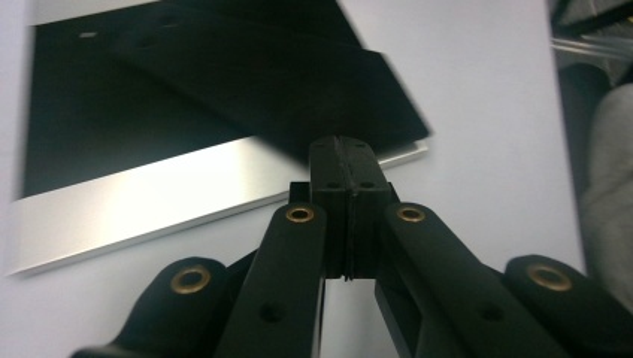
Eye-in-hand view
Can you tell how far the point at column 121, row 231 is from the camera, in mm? 121 mm
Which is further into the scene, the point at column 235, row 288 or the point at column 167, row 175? the point at column 167, row 175
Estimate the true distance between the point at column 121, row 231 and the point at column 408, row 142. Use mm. 117 mm
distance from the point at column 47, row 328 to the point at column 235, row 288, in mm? 90 mm
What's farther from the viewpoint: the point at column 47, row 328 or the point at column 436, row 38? the point at column 436, row 38
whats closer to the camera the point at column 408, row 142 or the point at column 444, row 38 the point at column 408, row 142
